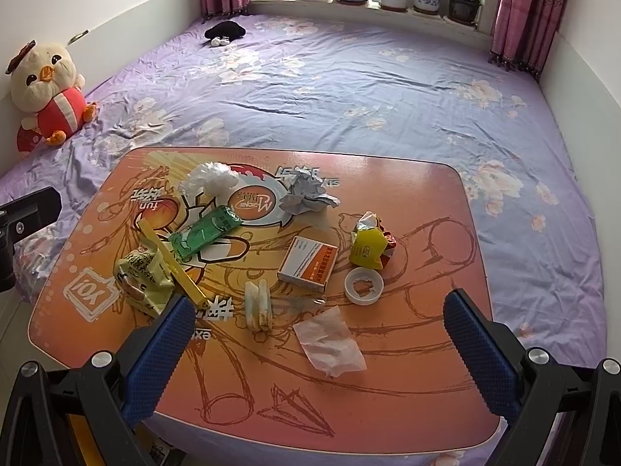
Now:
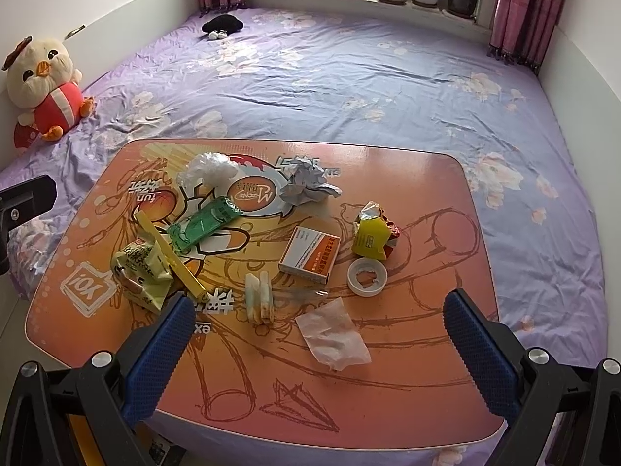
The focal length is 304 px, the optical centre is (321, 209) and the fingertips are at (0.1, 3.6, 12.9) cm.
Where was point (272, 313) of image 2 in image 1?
[271, 320]
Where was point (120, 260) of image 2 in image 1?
[122, 267]
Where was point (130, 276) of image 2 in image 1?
[132, 283]
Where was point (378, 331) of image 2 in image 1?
[374, 338]
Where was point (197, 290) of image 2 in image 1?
[198, 297]
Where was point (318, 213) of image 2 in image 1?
[316, 223]
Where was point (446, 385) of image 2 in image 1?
[441, 392]
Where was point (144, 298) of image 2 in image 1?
[146, 304]
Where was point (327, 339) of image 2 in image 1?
[324, 346]
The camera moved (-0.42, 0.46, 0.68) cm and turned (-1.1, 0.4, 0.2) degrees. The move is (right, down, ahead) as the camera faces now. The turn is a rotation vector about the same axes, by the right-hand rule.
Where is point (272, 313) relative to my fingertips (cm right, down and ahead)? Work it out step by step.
In image 1: (271, 320)
Lens distortion: small
Without the rotation = (271, 320) rotated by (1.1, -0.4, -0.2) degrees = (270, 314)
Disparity in x = 270 - 272 = -2 px, too small to triangulate
Estimated depth ≈ 26.9 cm
Right of the camera ≈ -4.6 cm
Down from the camera ≈ 9.7 cm
From the fingertips = (right, down, depth) - fingertips = (-4.6, 9.7, 26.9) - (0.1, 3.6, 12.9) = (-4.7, 6.1, 14.0) cm
Is that point where the fingertips would close? no
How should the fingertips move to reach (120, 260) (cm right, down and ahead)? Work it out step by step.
In image 1: (122, 267)
Lens distortion: too large to triangulate
Estimated depth ≈ 25.8 cm
Right of the camera ≈ -20.7 cm
Down from the camera ≈ 5.2 cm
From the fingertips = (right, down, depth) - fingertips = (-20.7, 5.2, 25.8) - (0.1, 3.6, 12.9) = (-20.8, 1.6, 12.9) cm
Is that point where the fingertips would close? no
